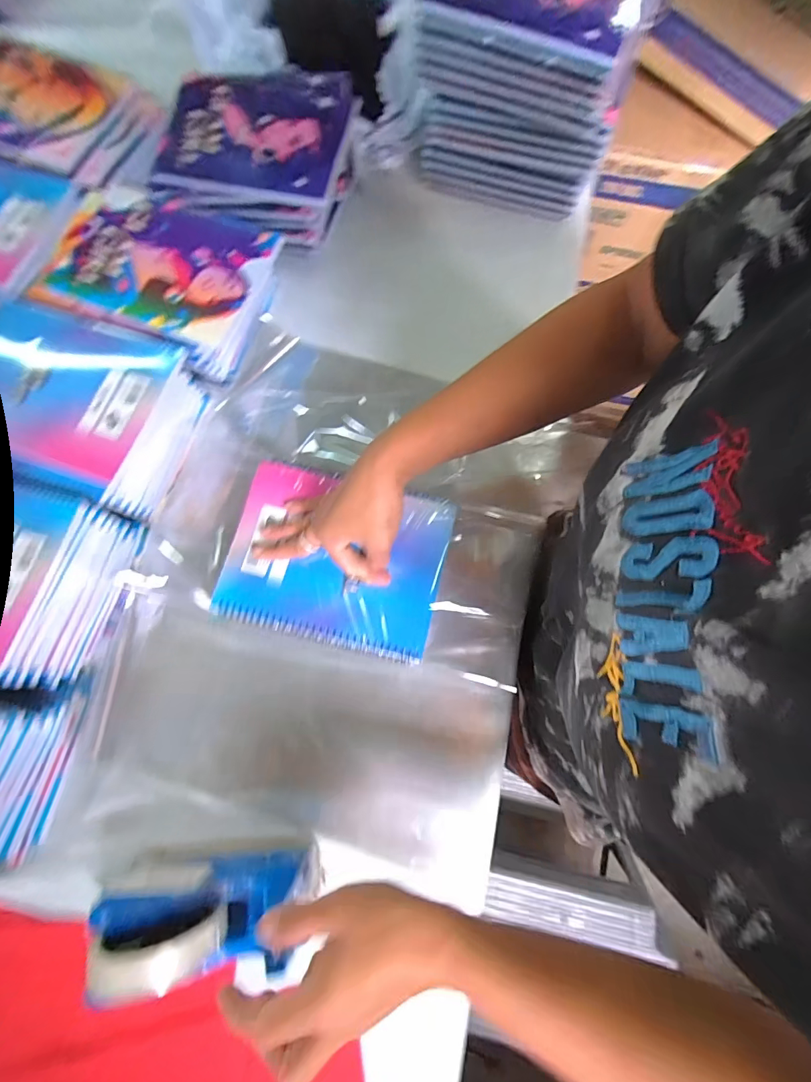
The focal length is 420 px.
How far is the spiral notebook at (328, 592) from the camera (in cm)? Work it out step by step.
Endpoints: (233, 538), (438, 586)
Real size ≈ 19.8 cm
Size in pixels = sqrt((438 - 233)^2 + (586 - 538)^2) = 211 px
Depth = focal length * real size / size in pixels = 420 * 19.8 / 211 = 39.4 cm
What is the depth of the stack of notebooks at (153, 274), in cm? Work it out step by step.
Endpoints: (67, 225), (262, 313)
Real size ≈ 23.6 cm
Size in pixels = sqrt((262 - 67)^2 + (313 - 225)^2) = 214 px
Depth = focal length * real size / size in pixels = 420 * 23.6 / 214 = 46.3 cm
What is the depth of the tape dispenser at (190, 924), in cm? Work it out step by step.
Endpoints: (89, 930), (318, 889)
Real size ≈ 18.2 cm
Size in pixels = sqrt((318 - 89)^2 + (930 - 889)^2) = 233 px
Depth = focal length * real size / size in pixels = 420 * 18.2 / 233 = 32.8 cm
